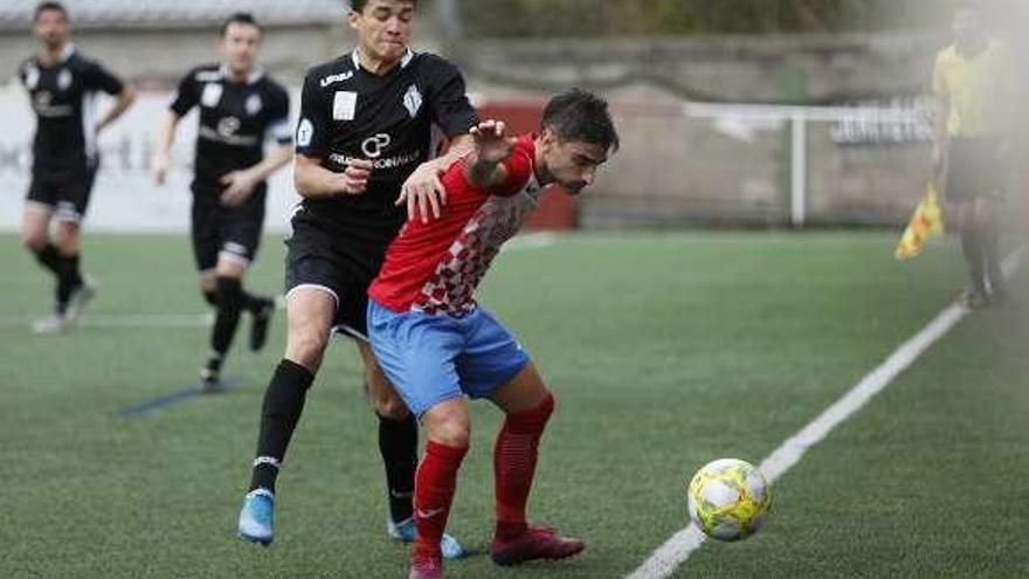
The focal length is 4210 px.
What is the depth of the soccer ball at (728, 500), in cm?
1366.4
